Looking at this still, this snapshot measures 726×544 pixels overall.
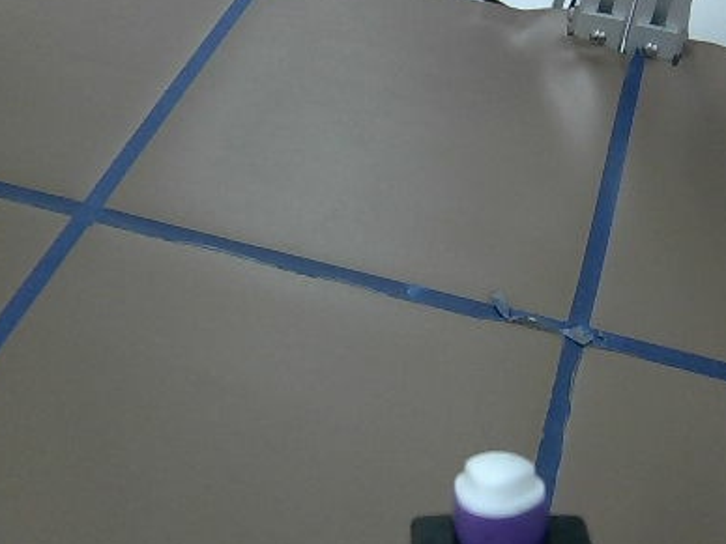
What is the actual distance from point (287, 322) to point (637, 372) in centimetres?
15.9

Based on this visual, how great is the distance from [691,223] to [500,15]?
19.2 cm

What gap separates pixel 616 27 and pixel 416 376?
0.258 meters

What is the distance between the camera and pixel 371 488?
0.348 meters

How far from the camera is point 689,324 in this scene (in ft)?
1.294

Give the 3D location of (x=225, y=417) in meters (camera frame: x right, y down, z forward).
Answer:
(-0.057, 0.061, 0.369)

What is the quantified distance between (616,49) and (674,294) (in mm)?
179

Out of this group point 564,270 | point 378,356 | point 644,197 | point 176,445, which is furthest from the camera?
point 644,197

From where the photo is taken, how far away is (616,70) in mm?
506

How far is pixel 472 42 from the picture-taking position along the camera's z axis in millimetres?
525

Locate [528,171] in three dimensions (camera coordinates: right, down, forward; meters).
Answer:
(0.088, -0.054, 0.456)

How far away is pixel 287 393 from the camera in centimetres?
37.5

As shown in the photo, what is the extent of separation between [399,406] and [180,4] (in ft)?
1.030

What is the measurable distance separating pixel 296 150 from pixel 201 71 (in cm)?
8.6

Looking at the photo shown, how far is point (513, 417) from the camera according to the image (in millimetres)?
366

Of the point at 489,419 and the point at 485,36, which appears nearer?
the point at 489,419

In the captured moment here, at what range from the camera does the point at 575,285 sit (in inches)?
16.14

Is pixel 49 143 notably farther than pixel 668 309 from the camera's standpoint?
Yes

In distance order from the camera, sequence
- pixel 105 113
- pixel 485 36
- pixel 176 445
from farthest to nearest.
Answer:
pixel 485 36, pixel 105 113, pixel 176 445

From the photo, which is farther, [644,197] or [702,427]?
[644,197]

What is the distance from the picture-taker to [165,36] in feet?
1.734

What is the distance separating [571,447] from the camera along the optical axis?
357 millimetres

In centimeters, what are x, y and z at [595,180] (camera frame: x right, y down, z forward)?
(12.4, -4.9, 45.2)
